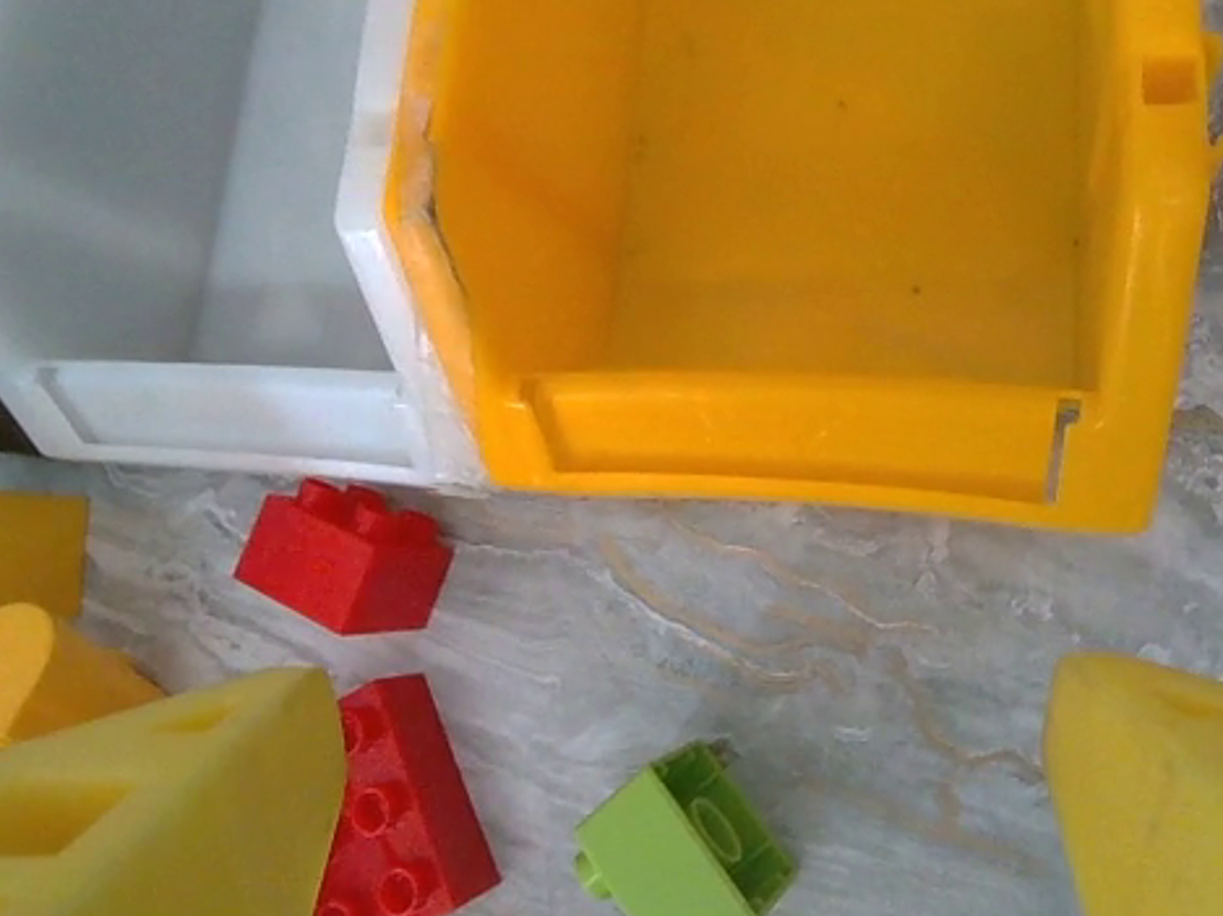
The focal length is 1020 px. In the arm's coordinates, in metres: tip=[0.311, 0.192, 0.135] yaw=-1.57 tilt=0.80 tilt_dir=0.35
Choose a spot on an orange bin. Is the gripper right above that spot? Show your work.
Orange bin: at (1135, 217)
Spot straight below the gripper: (893, 667)
Gap right in the image: about 0.048 m
Gap up in the image: about 0.057 m
Image right, in the arm's axes = (cos(yaw), sin(yaw)) = (cos(-1.57), sin(-1.57)) = (0.001, -1.000)
Image up, in the arm's axes = (-sin(yaw), cos(yaw)) = (1.000, 0.001)
Move = gap right * image right + gap up * image up = 0.048 * (0.001, -1.000) + 0.057 * (1.000, 0.001) = (0.057, -0.048) m
New position = tip + move = (0.311, 0.192) + (0.057, -0.048) = (0.368, 0.144) m
Length of the move = sqrt(0.057^2 + (-0.048)^2) = 0.075 m
Lined up (within 0.02 m)? 0.075 >= 0.02, so no
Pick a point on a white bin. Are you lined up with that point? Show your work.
White bin: at (108, 90)
Spot straight below the gripper: (893, 667)
Gap right in the image: about -0.169 m
Gap up in the image: about 0.135 m
Image right, in the arm's axes = (cos(yaw), sin(yaw)) = (cos(-1.57), sin(-1.57)) = (0.001, -1.000)
Image up, in the arm's axes = (-sin(yaw), cos(yaw)) = (1.000, 0.001)
Move = gap right * image right + gap up * image up = -0.169 * (0.001, -1.000) + 0.135 * (1.000, 0.001) = (0.135, 0.169) m
New position = tip + move = (0.311, 0.192) + (0.135, 0.169) = (0.446, 0.361) m
Length of the move = sqrt(0.135^2 + 0.169^2) = 0.216 m
Lined up (within 0.02 m)? 0.216 >= 0.02, so no
